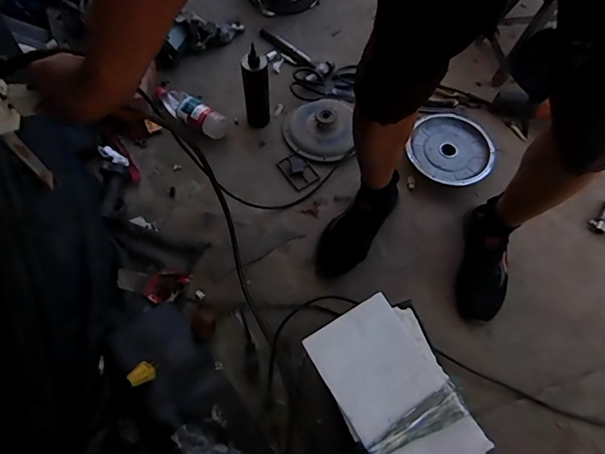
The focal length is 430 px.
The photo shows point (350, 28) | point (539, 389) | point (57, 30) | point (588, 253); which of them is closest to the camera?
point (539, 389)

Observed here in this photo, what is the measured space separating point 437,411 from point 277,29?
104.5 centimetres

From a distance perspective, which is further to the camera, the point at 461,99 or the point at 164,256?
the point at 461,99

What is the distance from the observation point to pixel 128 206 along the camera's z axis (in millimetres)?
946

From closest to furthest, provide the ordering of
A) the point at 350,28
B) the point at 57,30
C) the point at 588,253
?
the point at 588,253 < the point at 57,30 < the point at 350,28

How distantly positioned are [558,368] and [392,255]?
0.377m

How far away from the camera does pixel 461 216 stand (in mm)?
965

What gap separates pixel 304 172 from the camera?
1010 millimetres

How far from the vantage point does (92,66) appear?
1.346ft

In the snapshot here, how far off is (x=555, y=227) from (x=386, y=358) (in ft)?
1.818

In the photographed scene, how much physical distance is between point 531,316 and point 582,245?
0.218 m

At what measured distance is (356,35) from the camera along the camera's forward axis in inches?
48.24

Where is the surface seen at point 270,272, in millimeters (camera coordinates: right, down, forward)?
(-67, 96, 903)

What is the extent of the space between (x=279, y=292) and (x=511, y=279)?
0.490m

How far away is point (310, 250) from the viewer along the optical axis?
3.037ft

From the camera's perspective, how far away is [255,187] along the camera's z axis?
39.90 inches

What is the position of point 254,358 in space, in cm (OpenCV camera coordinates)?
(-9.2, 25.1, 82.2)

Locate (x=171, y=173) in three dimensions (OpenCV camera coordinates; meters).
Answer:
(-0.306, -0.126, 1.003)

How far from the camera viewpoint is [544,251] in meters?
0.935

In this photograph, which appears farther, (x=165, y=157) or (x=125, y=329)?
(x=165, y=157)

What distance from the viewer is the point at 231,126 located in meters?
1.068

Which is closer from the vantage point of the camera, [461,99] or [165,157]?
[165,157]

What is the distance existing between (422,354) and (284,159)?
55.3 centimetres
